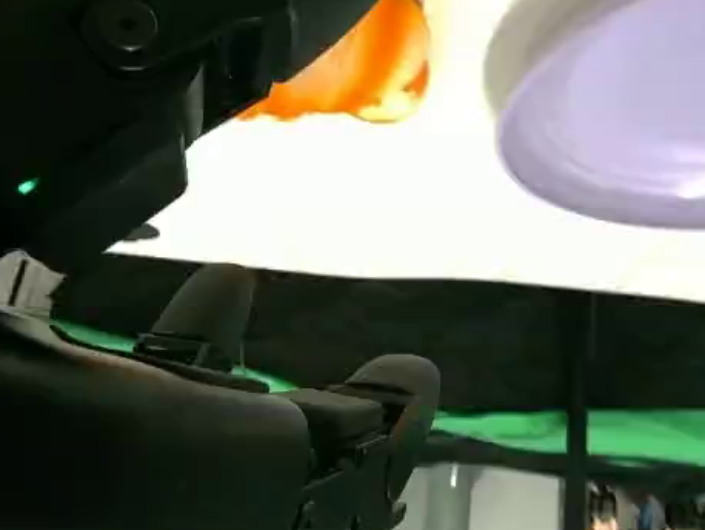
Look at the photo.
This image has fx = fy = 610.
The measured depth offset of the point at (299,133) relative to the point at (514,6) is 11.1 cm.
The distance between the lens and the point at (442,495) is 164.2 cm.
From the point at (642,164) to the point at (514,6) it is 12.7 cm.
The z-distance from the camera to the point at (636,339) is 81.0 cm.
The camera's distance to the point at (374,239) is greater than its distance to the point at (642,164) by 17.9 cm.
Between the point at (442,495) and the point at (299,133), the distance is 150.2 cm.
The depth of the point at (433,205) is 41.2 cm.
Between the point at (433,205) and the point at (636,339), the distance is 52.8 cm.
